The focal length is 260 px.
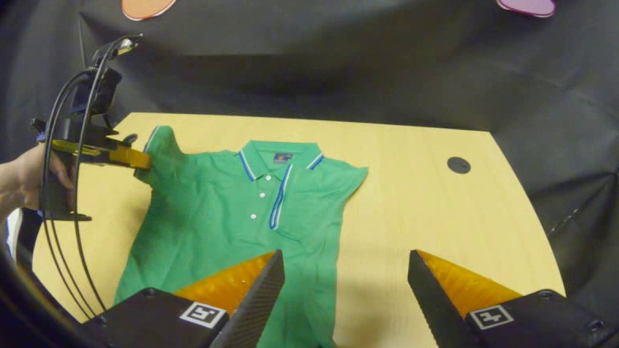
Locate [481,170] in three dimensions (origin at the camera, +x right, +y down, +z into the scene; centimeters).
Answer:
(36.3, 0.1, 45.2)

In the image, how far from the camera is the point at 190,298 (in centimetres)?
9.5

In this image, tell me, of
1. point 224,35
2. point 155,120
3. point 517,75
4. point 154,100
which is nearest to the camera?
point 517,75

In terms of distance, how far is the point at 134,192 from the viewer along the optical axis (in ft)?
1.49

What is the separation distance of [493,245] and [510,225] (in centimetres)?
6.7

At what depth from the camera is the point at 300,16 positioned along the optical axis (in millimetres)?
440

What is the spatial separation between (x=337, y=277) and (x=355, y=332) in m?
0.10

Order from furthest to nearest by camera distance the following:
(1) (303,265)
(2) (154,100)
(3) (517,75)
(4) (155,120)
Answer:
1. (2) (154,100)
2. (4) (155,120)
3. (3) (517,75)
4. (1) (303,265)

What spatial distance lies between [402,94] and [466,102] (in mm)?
162

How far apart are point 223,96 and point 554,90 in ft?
2.89

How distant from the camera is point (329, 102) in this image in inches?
23.67

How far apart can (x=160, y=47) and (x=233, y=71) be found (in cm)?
27.7

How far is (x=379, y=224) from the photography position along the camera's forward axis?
1.278ft

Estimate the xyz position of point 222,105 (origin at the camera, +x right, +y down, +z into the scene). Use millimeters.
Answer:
(-261, -217, 687)

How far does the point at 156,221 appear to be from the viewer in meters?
0.39

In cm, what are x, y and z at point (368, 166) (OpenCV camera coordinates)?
(11.6, -1.6, 48.8)

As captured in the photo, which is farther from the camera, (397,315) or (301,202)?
(301,202)

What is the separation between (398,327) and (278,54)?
24.85 inches

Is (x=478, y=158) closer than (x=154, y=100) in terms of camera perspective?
Yes

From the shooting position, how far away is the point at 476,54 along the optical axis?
396mm

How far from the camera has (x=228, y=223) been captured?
0.40 m

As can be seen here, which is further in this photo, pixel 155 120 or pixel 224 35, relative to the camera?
pixel 155 120

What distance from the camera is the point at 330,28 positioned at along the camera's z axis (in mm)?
447
